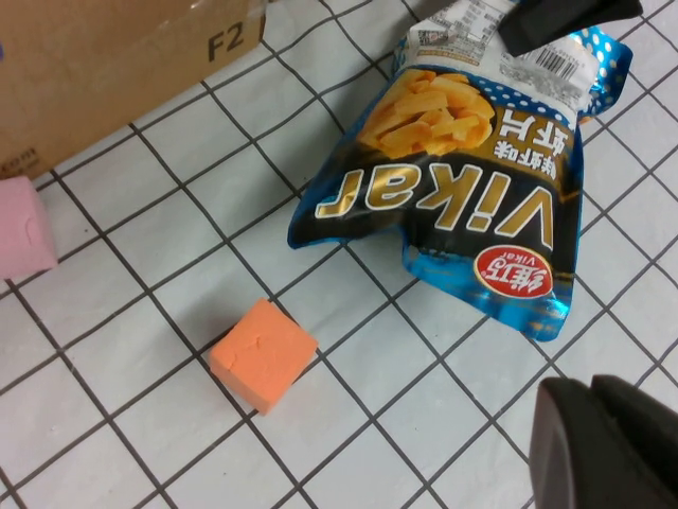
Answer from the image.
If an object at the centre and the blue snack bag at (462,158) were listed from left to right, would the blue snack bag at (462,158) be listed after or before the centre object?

after

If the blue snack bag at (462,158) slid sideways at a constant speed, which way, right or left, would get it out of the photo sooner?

right

